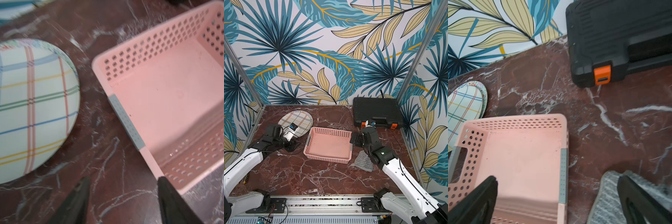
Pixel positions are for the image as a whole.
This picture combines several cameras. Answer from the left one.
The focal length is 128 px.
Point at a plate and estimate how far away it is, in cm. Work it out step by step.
Position in the image: (9, 114)
Opposite edges: (10, 39), (10, 181)
Size in pixels = 181 - 39 = 142 px
Real size ≈ 28.2 cm
Distance = focal length × real size / size in pixels = 128 × 28.2 / 142 = 25.4 cm
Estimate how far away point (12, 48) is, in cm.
28.8
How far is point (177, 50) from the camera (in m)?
0.312
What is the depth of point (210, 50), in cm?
31.0
